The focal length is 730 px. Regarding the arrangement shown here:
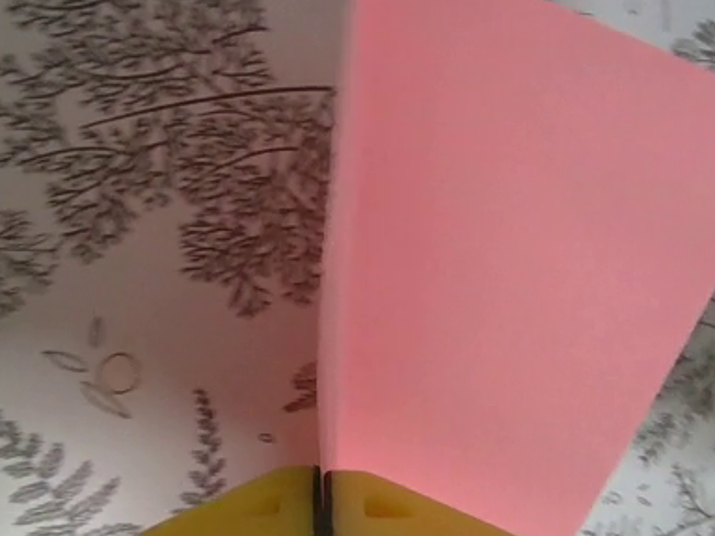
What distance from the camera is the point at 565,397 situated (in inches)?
5.45

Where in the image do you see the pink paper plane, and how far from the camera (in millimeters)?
(526, 278), 129 millimeters

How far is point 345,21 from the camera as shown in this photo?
0.474 feet

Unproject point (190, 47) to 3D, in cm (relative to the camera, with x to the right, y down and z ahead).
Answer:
(-3.0, -3.9, 12.7)

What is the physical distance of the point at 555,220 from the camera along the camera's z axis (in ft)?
0.415

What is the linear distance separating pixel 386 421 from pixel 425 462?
1.3 cm

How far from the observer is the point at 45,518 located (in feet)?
0.397

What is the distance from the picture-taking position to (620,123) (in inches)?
4.87

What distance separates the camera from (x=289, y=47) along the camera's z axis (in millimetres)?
138

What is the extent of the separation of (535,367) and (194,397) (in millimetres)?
63

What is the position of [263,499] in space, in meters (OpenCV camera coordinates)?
(-0.011, 0.026, 0.082)

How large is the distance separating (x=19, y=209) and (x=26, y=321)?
0.060ft

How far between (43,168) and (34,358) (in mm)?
31

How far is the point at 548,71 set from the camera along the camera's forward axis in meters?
0.120

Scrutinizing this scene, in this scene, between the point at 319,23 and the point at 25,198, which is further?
the point at 319,23

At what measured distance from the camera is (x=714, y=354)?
231 millimetres
